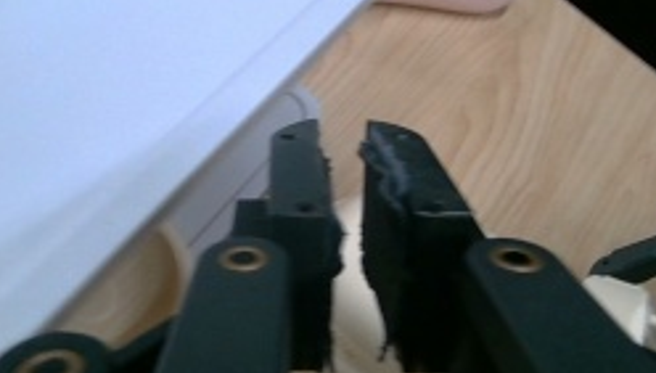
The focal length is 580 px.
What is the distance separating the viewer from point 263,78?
137mm

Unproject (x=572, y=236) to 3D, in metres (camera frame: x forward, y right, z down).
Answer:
(0.392, 0.160, 0.033)

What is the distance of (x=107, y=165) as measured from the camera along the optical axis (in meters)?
0.115

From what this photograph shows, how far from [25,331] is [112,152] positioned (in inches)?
1.55

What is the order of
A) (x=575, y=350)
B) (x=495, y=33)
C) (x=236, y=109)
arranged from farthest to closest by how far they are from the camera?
(x=495, y=33)
(x=236, y=109)
(x=575, y=350)

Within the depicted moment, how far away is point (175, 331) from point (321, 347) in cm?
3.0

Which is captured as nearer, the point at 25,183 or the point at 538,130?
the point at 25,183

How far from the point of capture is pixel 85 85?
122 mm

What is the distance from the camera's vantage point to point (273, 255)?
76 millimetres

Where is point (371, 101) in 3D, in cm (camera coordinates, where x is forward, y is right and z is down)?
(38.4, 2.8, -5.7)

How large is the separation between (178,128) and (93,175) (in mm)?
21

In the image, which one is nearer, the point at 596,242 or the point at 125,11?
the point at 125,11

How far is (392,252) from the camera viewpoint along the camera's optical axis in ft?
0.291

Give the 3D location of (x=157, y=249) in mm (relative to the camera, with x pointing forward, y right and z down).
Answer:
(226, -68, 25)

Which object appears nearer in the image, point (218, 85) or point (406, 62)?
point (218, 85)

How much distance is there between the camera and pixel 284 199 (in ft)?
0.286

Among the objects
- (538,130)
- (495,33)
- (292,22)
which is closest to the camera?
(292,22)

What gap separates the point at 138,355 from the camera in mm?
67

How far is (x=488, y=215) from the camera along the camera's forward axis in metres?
0.374

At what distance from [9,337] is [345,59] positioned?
327mm

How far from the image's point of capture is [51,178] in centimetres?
11.0

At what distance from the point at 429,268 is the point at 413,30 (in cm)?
37.6

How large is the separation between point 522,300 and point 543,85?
16.68 inches
